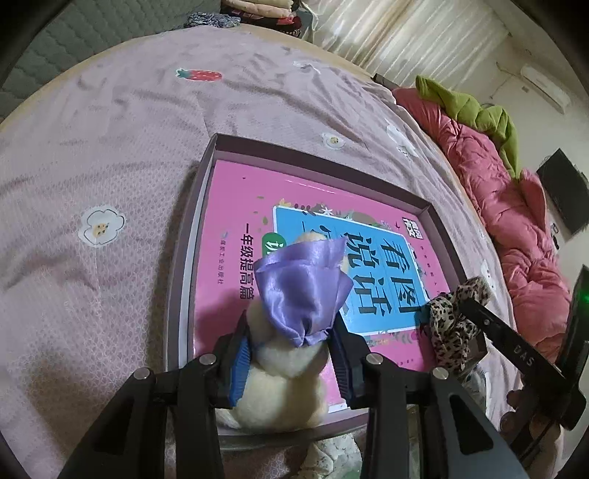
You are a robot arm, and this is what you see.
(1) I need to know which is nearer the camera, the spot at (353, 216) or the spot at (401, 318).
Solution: Between the spot at (353, 216) and the spot at (401, 318), the lens is nearest to the spot at (401, 318).
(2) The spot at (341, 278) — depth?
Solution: The depth at the spot at (341, 278) is 9.8 cm.
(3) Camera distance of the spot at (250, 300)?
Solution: In this image, the depth of the spot at (250, 300) is roughly 14.1 cm.
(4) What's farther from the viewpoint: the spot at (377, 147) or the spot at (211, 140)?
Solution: Comparing the spot at (211, 140) and the spot at (377, 147), the more distant object is the spot at (377, 147).
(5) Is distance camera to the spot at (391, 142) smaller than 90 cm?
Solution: Yes
